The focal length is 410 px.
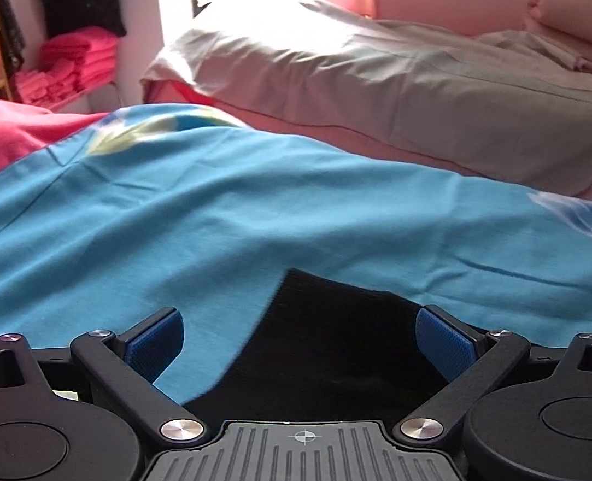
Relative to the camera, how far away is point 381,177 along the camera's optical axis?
1.227 feet

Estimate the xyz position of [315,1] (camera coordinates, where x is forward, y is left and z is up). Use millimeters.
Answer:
(1099, -57, 729)

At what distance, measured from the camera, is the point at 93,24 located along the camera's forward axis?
1.596 meters

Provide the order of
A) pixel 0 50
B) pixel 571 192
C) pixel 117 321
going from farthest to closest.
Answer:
1. pixel 0 50
2. pixel 571 192
3. pixel 117 321

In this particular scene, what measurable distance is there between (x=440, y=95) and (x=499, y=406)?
73.9 centimetres

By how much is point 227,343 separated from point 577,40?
3.761 feet

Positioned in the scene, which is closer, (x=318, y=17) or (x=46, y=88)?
(x=318, y=17)

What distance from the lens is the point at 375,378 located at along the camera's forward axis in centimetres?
22.0

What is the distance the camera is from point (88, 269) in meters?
0.300

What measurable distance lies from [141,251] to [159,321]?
0.206 metres

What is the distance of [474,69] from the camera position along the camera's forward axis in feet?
2.444

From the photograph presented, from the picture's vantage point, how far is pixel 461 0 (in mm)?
1083

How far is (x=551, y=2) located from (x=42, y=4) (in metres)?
2.136

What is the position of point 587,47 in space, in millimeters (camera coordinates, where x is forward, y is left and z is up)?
(796, -786, 503)

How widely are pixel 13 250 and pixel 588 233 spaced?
20.37 inches

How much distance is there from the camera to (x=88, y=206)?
1.193 ft

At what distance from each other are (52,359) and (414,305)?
0.189 meters

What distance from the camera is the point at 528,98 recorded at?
0.650 meters

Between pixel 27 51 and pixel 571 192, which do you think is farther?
pixel 27 51

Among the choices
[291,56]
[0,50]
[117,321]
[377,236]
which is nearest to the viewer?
[117,321]

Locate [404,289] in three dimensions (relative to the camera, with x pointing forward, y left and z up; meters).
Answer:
(0.280, -0.076, -0.035)

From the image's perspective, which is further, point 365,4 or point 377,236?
point 365,4

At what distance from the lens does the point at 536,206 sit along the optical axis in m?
0.327
